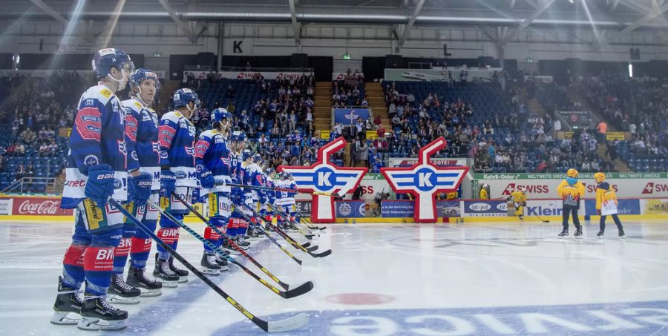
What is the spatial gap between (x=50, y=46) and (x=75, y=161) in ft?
119

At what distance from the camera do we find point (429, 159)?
17219 millimetres

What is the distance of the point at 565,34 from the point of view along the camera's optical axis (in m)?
34.0

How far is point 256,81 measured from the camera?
30000mm

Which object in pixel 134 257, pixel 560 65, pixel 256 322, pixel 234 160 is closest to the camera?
pixel 256 322

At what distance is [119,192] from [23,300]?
1790mm

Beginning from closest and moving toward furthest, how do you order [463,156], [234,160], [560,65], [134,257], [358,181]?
[134,257] → [234,160] → [358,181] → [463,156] → [560,65]

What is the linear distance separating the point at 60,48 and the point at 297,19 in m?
19.5

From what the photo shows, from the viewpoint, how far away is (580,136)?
77.4 ft

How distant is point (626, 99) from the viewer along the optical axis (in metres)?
29.9

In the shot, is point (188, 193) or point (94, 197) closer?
point (94, 197)

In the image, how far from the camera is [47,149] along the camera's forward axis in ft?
67.6

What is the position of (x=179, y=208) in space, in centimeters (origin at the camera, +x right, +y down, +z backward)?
(-182, 48, -493)

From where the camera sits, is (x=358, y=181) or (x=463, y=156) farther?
(x=463, y=156)

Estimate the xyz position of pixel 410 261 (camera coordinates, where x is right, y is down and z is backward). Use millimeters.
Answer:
(1182, 1453, -6484)

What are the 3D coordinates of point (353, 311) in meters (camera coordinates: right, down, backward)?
(0.16, 1.20, -3.46)

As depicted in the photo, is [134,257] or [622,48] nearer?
[134,257]

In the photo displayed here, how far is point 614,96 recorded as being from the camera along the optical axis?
3030 cm

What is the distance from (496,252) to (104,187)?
6.62 meters

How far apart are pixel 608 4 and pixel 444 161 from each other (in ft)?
53.4

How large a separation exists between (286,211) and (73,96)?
22480mm

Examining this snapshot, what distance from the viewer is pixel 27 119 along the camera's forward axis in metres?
23.7

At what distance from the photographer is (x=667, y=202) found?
1980 centimetres
